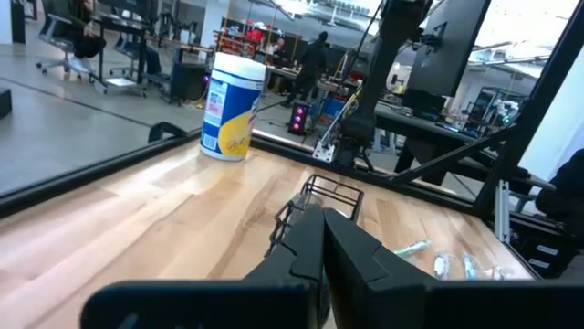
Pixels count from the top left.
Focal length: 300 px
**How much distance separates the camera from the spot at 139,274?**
Roughly 13.0 inches from the viewpoint.

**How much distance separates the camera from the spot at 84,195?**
Roughly 16.7 inches from the viewpoint.

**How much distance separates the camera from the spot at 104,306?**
Roughly 1.4 inches from the viewpoint.

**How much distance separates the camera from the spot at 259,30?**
Roughly 183.1 inches from the viewpoint.

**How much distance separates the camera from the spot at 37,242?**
Roughly 13.2 inches from the viewpoint.

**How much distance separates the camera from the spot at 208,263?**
Roughly 14.6 inches from the viewpoint.

